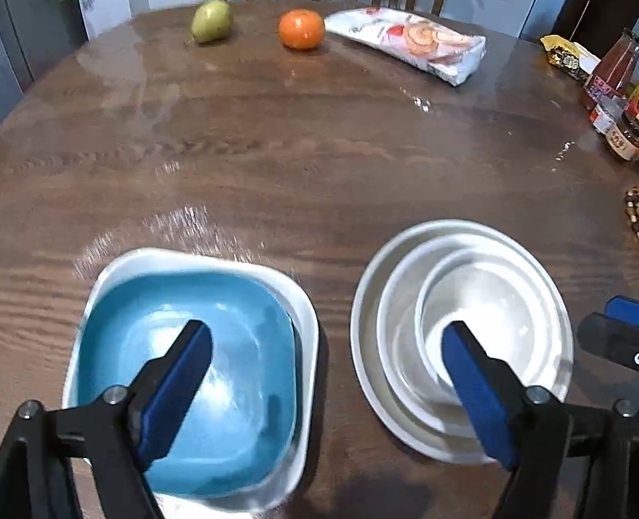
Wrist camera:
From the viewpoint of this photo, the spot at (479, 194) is 11.4 inches away.
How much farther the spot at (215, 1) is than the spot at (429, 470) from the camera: 6.8 inches.
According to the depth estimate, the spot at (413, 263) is 6.8 inches from the camera.
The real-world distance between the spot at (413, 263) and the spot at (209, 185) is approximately 7.0 inches.
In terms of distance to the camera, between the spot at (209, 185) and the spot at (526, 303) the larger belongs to the spot at (209, 185).
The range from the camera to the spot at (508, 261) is 6.9 inches.
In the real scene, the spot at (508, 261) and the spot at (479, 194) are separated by 5.3 inches, point to point.
